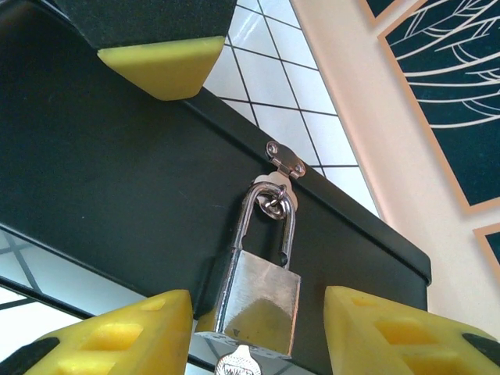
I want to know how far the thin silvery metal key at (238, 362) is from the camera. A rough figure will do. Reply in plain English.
The estimated depth of the thin silvery metal key at (238, 362) from the camera is 9 centimetres.
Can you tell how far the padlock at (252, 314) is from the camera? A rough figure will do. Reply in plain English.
Along the camera's viewing axis, the padlock at (252, 314) is 10 centimetres out.
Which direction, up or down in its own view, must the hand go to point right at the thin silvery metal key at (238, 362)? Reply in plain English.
To be aimed dead at the thin silvery metal key at (238, 362), I should move in my camera view down.
